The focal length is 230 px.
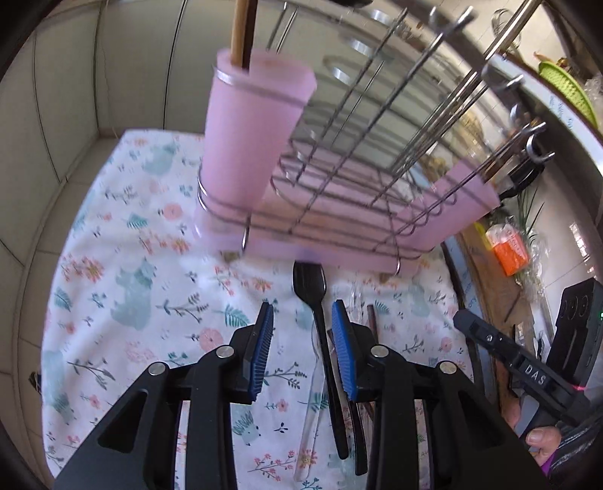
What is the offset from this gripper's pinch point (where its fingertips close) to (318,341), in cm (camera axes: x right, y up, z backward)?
(1.5, -5.2, -7.3)

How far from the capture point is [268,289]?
0.21 m

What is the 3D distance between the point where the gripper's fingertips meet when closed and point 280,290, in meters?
0.09

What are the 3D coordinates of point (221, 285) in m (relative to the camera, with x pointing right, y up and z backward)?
(-0.071, -0.033, -0.193)

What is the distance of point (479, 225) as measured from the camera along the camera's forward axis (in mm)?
471

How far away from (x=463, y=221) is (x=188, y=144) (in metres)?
0.33

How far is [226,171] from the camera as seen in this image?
0.465ft

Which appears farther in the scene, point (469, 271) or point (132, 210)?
point (469, 271)

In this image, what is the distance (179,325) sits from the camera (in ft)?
0.54

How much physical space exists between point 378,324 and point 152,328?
0.23m

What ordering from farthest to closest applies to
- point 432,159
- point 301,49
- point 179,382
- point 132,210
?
point 301,49, point 432,159, point 132,210, point 179,382

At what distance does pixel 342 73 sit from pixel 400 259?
0.83m

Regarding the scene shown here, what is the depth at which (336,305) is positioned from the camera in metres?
0.12

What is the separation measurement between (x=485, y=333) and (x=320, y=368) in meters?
0.15

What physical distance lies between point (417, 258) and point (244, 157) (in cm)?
23.2

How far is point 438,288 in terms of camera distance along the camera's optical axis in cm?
30.8

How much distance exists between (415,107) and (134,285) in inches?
46.09

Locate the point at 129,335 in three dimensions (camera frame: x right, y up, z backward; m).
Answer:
(-0.139, -0.070, -0.138)

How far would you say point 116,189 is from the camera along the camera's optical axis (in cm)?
18.4

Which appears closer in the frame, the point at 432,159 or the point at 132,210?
the point at 132,210

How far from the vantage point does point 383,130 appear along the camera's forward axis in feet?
3.13

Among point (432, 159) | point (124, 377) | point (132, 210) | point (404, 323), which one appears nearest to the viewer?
point (124, 377)

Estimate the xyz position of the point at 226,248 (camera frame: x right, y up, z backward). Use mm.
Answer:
(-64, -1, -189)

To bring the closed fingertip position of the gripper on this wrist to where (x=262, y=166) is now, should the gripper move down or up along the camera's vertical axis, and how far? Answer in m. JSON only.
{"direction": "up", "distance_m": 0.088}

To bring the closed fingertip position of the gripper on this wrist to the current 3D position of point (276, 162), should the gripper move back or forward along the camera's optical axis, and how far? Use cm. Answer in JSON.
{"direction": "forward", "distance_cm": 2.1}

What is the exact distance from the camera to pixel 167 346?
15.0 centimetres

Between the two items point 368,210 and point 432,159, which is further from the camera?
point 432,159
